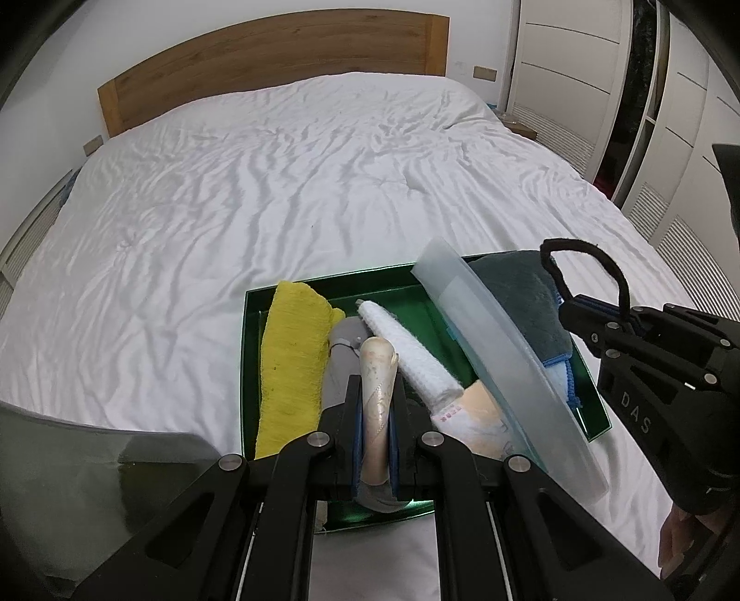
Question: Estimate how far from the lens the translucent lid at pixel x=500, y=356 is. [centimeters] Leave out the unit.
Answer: 19.7

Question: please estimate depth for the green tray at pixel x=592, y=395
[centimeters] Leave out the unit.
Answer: 19.4

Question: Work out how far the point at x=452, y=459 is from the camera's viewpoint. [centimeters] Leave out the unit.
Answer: 6.6

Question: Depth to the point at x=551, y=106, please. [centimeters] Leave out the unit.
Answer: 94.5

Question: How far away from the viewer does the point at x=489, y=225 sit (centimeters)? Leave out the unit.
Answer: 36.2

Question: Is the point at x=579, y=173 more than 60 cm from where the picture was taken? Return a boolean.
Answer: True

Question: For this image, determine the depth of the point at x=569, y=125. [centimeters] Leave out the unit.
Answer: 91.5

